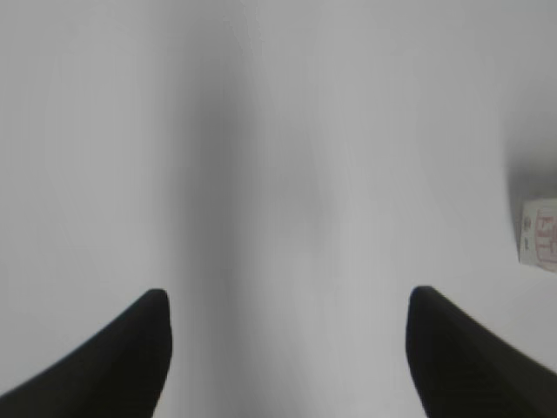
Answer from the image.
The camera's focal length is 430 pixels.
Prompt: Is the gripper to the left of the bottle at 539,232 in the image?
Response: yes

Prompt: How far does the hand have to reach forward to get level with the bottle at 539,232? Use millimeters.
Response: 178 millimeters

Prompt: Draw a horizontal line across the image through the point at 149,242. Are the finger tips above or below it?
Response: below

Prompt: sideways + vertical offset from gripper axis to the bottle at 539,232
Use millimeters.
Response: 180 millimeters right; 59 millimeters down

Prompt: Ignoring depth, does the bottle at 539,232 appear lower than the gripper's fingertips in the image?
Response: no

